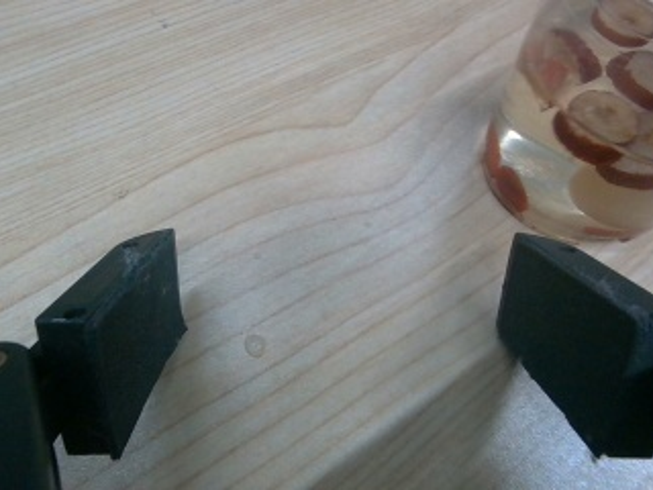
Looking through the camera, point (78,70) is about 13.8 cm away.
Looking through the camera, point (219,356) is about 10.1 cm away.
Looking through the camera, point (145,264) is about 7.4 cm away.
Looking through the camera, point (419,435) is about 9.6 cm away.
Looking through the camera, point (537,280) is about 8.2 cm away.
